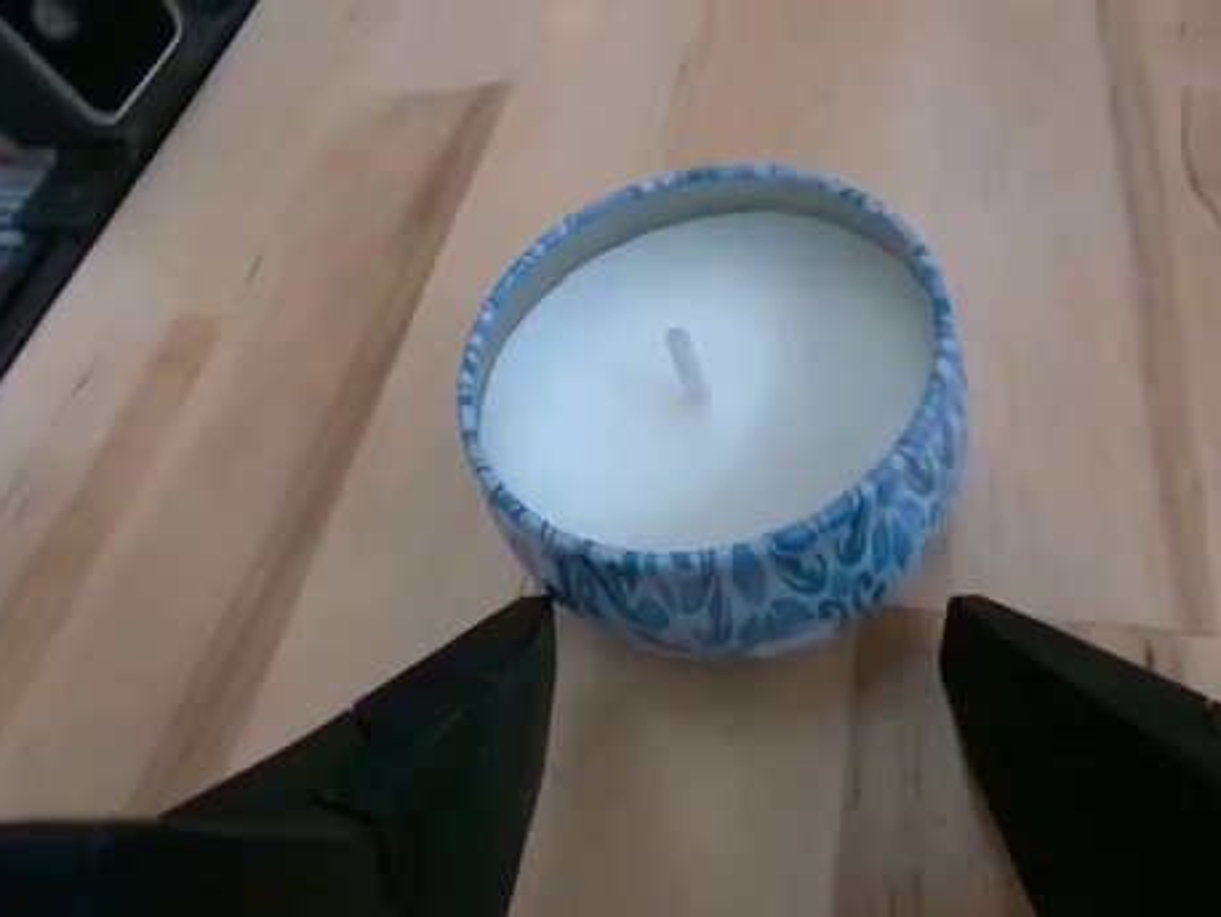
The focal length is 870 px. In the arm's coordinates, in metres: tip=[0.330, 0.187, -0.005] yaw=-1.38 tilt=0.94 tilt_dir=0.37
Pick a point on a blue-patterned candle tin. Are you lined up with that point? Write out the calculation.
Blue-patterned candle tin: pixel (718, 414)
Where the gripper would land, going straight down: (769, 627)
Error right in the picture ≈ -0.002 m
Error up in the picture ≈ 0.021 m
Picture right, in the arm's axes = (cos(yaw), sin(yaw)) = (cos(-1.38), sin(-1.38)) = (0.190, -0.982)
Picture up, in the arm's axes = (-sin(yaw), cos(yaw)) = (0.982, 0.190)
Move = error right × picture right + error up × picture up = -0.002 × (0.190, -0.982) + 0.021 × (0.982, 0.190) = (0.020, 0.006) m
Target = tip + move = (0.330, 0.187) + (0.020, 0.006) = (0.350, 0.193) m
Distance to move = √(0.020² + 0.006²) = 0.021 m
Lined up (within 0.02 m)? 0.021 ≥ 0.02, so no
